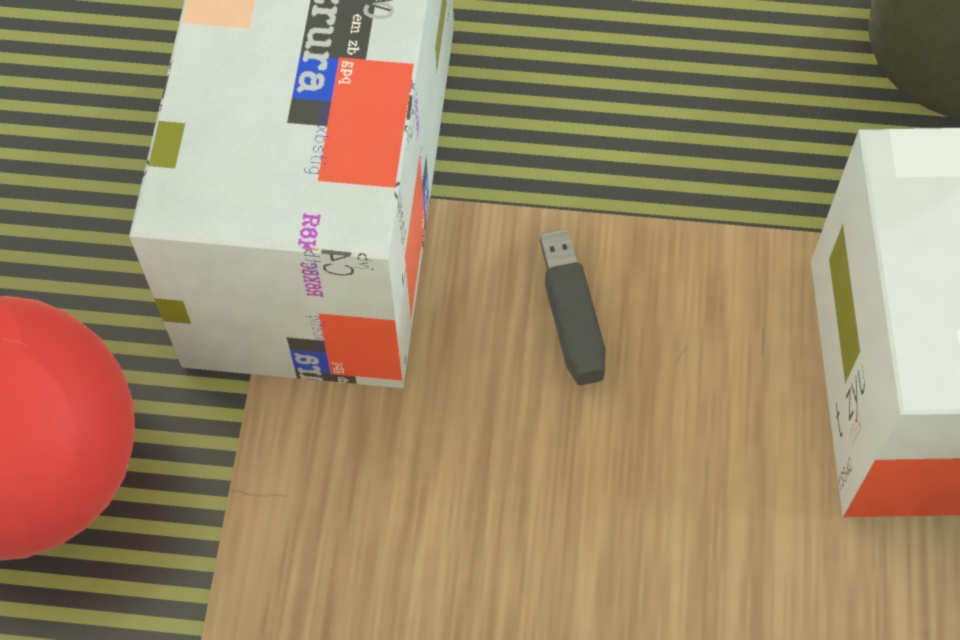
What's the length of the vector from the box seen at (294, 184) to the plug seen at (572, 309)? No need to be exact.
About 0.09 m

Checking: how far is the box seen at (294, 184) from my camera right now? No need to be exact.
About 0.38 m

Which is farther away in this picture, point (905, 440) or point (914, 89)?
Point (914, 89)

distance from camera to the plug seen at (572, 309)? No need to be exact.
About 0.44 m

